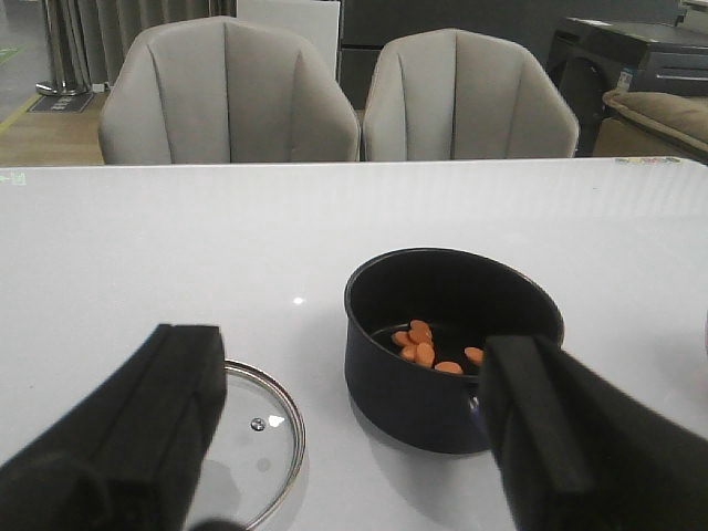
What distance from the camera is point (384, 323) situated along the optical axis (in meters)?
0.515

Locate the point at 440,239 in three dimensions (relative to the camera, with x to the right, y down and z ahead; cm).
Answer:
(11.2, -0.2, 70.6)

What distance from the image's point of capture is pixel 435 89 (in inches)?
47.26

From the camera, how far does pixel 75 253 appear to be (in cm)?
61.2

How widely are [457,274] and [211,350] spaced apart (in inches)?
16.32

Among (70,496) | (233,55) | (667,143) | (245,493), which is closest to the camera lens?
(70,496)

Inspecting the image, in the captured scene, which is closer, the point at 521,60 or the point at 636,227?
the point at 636,227

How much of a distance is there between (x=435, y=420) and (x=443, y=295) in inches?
5.95

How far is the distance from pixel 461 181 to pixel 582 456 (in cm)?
81.9

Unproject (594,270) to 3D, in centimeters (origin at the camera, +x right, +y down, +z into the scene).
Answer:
(29.1, 3.6, 66.3)

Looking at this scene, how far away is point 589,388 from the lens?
0.282ft

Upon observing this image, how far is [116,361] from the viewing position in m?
0.472

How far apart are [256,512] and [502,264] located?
0.902ft

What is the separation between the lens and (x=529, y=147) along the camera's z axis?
1206 millimetres

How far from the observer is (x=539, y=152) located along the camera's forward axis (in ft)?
3.927

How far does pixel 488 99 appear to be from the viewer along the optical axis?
121.6 centimetres

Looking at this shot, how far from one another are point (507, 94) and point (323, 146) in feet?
1.435

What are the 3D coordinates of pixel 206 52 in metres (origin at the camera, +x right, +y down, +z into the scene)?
(-0.292, -0.371, 1.073)

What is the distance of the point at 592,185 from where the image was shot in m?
0.902

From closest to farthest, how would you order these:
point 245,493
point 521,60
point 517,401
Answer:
1. point 517,401
2. point 245,493
3. point 521,60

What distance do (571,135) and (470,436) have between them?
36.76 inches

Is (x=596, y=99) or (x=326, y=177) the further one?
(x=596, y=99)

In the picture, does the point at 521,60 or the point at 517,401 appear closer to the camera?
the point at 517,401
